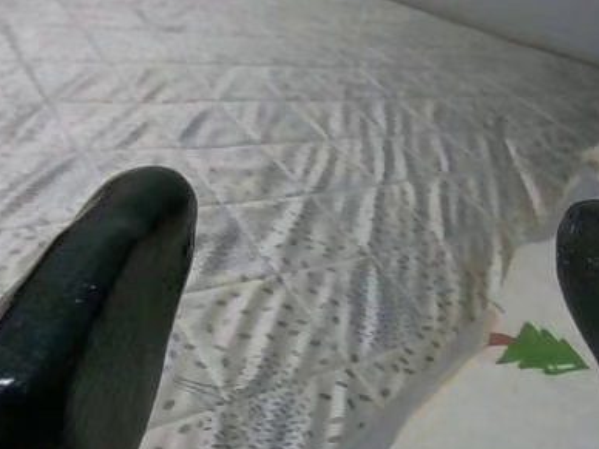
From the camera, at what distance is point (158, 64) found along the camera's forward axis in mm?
771

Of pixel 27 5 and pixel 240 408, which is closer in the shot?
pixel 240 408

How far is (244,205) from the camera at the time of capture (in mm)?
583

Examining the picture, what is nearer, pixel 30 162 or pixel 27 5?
pixel 30 162

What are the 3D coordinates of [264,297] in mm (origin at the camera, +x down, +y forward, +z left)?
(56, 495, 26)

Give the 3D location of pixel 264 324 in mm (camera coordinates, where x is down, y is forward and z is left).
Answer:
(73, 472, 25)

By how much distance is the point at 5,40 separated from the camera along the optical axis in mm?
717

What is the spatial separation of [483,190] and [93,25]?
540 mm

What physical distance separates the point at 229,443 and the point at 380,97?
594 mm

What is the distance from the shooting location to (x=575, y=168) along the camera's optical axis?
2.787 ft

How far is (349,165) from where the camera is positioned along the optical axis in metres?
0.695

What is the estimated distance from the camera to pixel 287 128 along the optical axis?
28.53 inches

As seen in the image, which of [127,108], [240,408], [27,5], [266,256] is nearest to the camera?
[240,408]

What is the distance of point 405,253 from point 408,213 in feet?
0.236

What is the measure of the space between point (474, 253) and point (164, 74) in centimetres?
41.9

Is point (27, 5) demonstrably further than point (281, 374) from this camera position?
Yes

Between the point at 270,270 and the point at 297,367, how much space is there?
9.9cm

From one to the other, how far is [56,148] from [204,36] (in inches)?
14.42

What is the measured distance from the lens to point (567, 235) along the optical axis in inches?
3.95

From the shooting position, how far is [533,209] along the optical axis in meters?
0.725

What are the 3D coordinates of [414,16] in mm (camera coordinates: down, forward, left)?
(-433, 1257, -238)

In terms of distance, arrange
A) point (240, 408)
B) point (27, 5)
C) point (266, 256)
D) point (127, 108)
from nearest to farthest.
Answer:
1. point (240, 408)
2. point (266, 256)
3. point (127, 108)
4. point (27, 5)

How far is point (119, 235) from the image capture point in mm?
77
